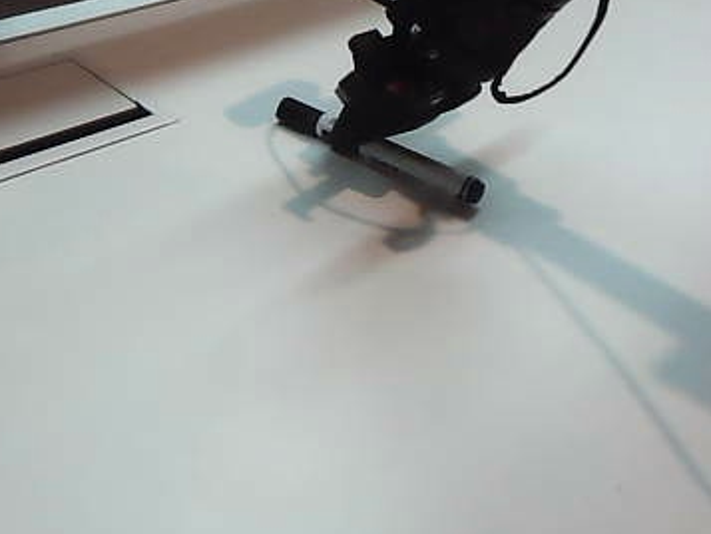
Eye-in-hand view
Input: At what distance from the camera does the marker at (419, 172) appear? Reply in plain English.
Output: From the viewpoint of this photo, the marker at (419, 172) is 52.5cm away.
Input: Between the surface at (504, 421) and the surface at (702, 228), which is further from where the shot was taken? Reply in plain English.
Output: Given the surface at (702, 228) and the surface at (504, 421), the farther one from the lens is the surface at (702, 228).
Input: Camera-to-surface at (680, 148) range? Reply in plain English.
Output: The distance between the lens and the surface at (680, 148) is 61.4cm.
Input: If I'm looking through this camera, how far away is the surface at (421, 150)? Reply in plain English.
Output: The z-distance from the camera to the surface at (421, 150) is 57.2cm.
Input: Roughly how far is the surface at (421, 150) from the marker at (419, 172) in the actual scene? Reply in plain English.
Output: The straight-line distance between the surface at (421, 150) and the marker at (419, 172) is 5.0cm.
Input: Depth reading at the surface at (118, 220)? Reply in plain English.
Output: From the viewpoint of this photo, the surface at (118, 220) is 47.3cm away.
Input: If you stretched a string from the surface at (118, 220) straight to the surface at (504, 421), how long would it be? Reply in plain English.
Output: The segment joining the surface at (118, 220) and the surface at (504, 421) has a length of 22.5cm.
